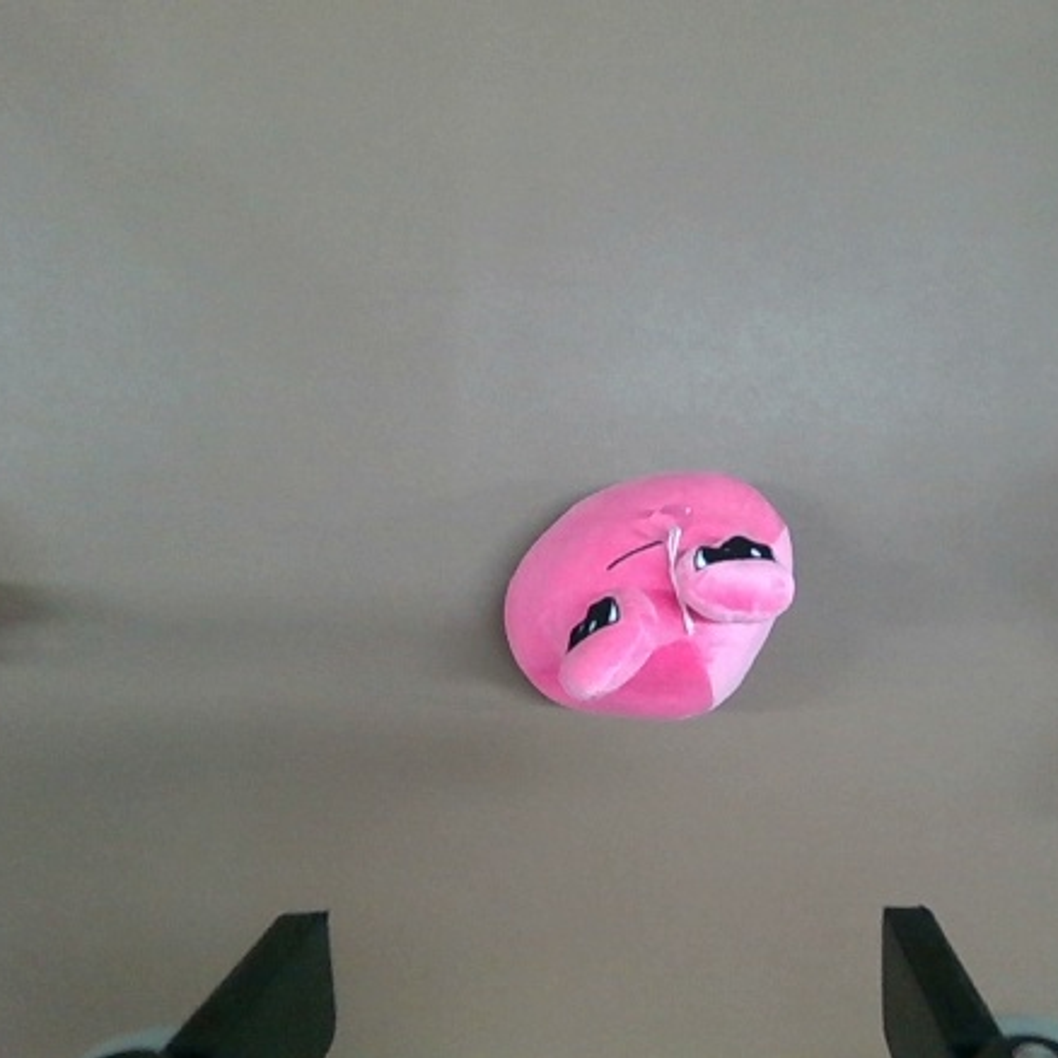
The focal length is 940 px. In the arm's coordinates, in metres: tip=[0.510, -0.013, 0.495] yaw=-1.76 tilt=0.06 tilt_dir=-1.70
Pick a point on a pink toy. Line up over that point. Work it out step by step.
Pink toy: at (646, 602)
Spot straight below the gripper: (608, 630)
Offset right in the image: about 0.020 m
Offset up in the image: about 0.013 m
Image right, in the arm's axes = (cos(yaw), sin(yaw)) = (cos(-1.76), sin(-1.76)) = (-0.188, -0.982)
Image up, in the arm's axes = (-sin(yaw), cos(yaw)) = (0.982, -0.188)
Move = offset right * image right + offset up * image up = 0.020 * (-0.188, -0.982) + 0.013 * (0.982, -0.188) = (0.009, -0.022) m
New position = tip + move = (0.510, -0.013) + (0.009, -0.022) = (0.519, -0.035) m
Distance to move = sqrt(0.009^2 + (-0.022)^2) = 0.024 m
Lined up before moving (within 0.02 m)? 0.024 >= 0.02, so no
